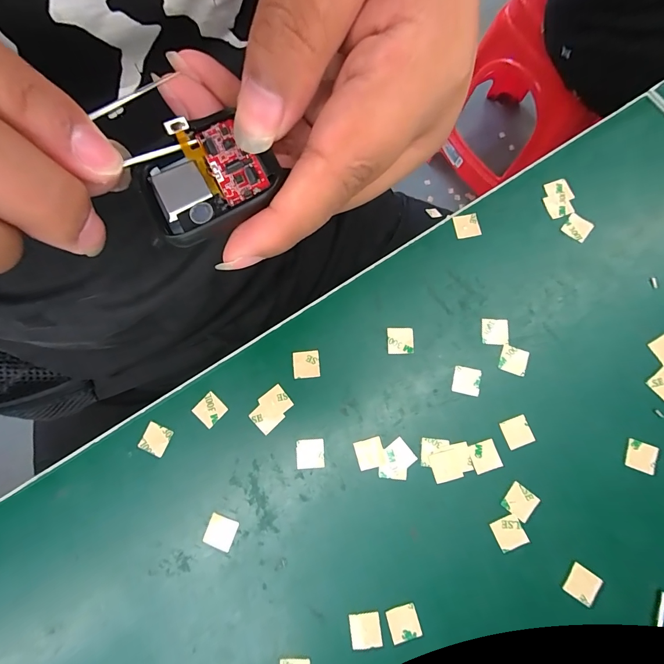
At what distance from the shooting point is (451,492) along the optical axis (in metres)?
0.192

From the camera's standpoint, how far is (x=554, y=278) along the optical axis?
21.7cm

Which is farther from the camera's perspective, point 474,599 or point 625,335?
point 625,335

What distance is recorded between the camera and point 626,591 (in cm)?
18.1

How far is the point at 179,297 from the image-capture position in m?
0.205

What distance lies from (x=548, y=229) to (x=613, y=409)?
0.114 metres

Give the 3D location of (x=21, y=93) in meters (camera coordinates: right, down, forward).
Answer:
(-0.074, -0.057, 0.084)

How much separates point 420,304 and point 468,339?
0.036 m

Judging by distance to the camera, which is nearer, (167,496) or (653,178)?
(167,496)

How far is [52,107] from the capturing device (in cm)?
8.9

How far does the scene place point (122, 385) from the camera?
10.99 inches

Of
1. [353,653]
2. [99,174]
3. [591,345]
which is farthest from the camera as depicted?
[591,345]

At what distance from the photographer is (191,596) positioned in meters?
0.185

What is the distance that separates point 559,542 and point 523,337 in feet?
0.363

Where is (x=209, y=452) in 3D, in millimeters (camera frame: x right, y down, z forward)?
(-69, 68, 200)

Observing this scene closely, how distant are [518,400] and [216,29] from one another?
23.6cm

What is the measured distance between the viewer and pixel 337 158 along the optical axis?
98mm

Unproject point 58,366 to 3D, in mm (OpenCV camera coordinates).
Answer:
(-200, 25, 258)

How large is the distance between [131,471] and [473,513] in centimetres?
19.1

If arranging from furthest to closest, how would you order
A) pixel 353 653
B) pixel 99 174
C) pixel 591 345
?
1. pixel 591 345
2. pixel 353 653
3. pixel 99 174

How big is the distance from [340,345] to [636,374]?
0.570 ft

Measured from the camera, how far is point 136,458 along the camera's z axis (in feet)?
0.654

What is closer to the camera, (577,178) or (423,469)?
(423,469)
